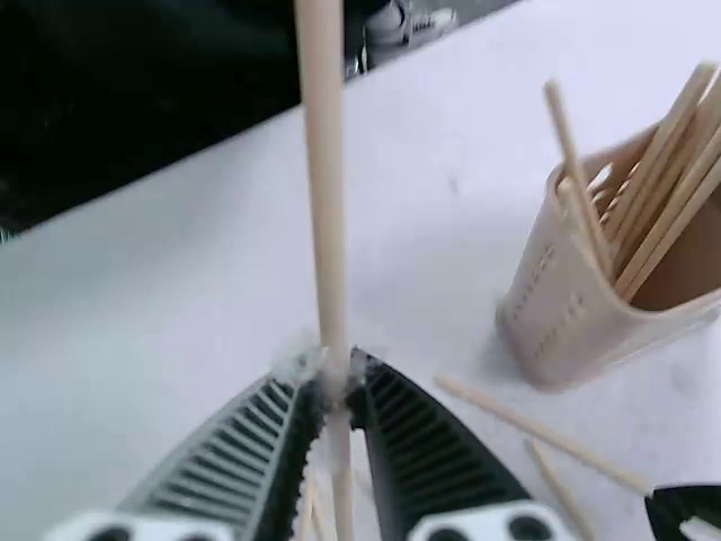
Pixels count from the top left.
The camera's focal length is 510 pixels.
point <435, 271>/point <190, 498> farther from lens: point <435, 271>
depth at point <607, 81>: 17.0in
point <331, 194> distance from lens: 4.2in
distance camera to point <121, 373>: 15.2in
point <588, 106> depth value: 16.8in
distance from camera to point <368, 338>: 14.6in
